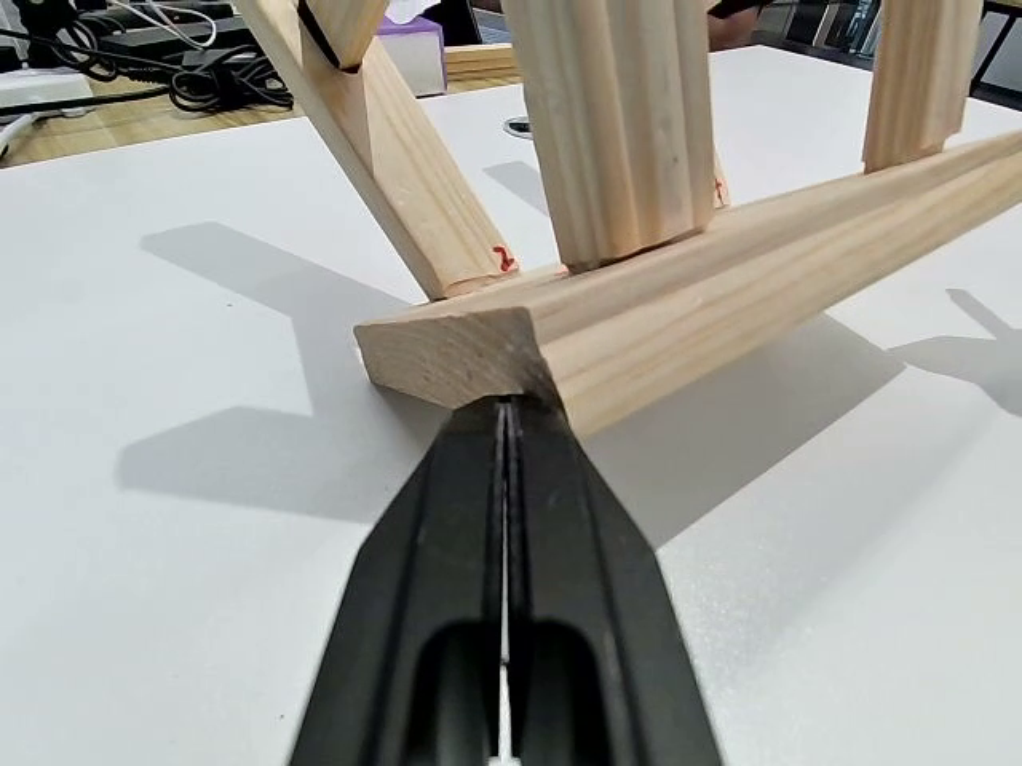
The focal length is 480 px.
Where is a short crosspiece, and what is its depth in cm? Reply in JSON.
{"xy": [931, 35], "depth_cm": 15.8}
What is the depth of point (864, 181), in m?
0.126
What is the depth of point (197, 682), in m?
0.123
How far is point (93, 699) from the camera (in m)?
0.118
